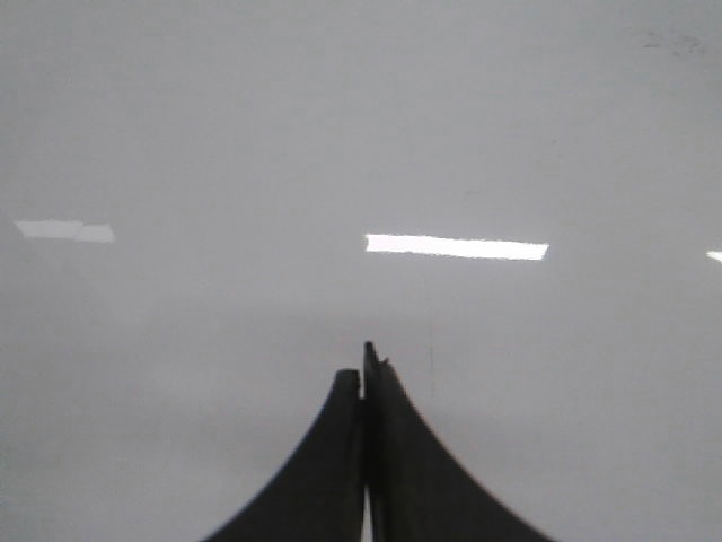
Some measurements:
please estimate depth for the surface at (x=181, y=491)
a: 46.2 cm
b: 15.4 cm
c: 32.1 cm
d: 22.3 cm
c: 32.1 cm
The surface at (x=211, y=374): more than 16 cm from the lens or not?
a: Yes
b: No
a: Yes
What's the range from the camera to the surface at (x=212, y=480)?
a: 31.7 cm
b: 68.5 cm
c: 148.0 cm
a: 31.7 cm
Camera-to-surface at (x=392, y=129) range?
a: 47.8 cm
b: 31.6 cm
b: 31.6 cm
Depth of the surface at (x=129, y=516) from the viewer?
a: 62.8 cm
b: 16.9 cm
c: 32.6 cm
c: 32.6 cm
